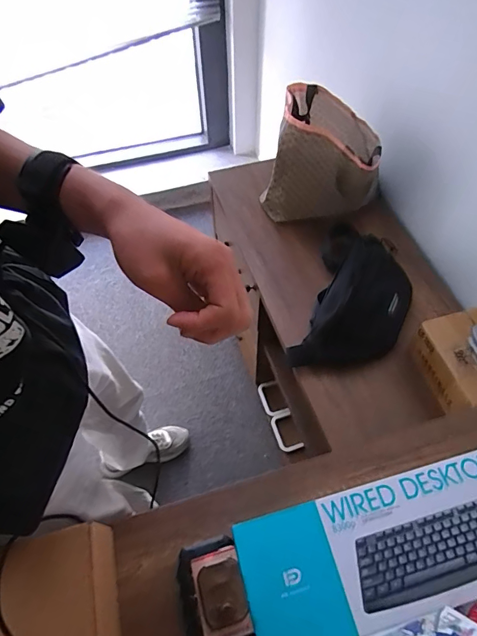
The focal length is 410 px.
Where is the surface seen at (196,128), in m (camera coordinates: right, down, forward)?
(-0.191, -0.886, 1.904)

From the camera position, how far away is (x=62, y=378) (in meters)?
0.510

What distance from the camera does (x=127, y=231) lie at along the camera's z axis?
11.19 inches

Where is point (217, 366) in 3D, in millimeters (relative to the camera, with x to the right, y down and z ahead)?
(-75, 178, 1498)

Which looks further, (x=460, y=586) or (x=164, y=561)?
(x=164, y=561)

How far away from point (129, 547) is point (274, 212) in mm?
759

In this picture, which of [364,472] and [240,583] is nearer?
[240,583]

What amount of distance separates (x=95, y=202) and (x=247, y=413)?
1166mm

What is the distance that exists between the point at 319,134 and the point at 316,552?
72.8 centimetres

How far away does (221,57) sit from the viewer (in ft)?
5.348

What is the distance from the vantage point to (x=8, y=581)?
1.462 feet

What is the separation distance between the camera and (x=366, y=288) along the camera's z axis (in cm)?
77.4

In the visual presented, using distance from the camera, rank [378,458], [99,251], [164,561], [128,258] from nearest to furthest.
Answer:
[128,258] → [164,561] → [378,458] → [99,251]

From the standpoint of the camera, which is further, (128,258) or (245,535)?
(245,535)

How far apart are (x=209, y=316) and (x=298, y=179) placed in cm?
74.3

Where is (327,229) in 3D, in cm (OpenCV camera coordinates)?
(20.9, -20.8, 94.5)

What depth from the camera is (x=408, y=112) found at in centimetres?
113.7

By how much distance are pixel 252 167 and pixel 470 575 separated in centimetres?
98.4

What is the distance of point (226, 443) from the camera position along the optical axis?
1358mm

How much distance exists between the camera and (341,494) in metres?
0.534

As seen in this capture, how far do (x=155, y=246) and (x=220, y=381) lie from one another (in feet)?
3.956

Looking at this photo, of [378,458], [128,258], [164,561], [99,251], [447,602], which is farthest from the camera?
[99,251]

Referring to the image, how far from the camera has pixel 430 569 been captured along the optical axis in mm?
484
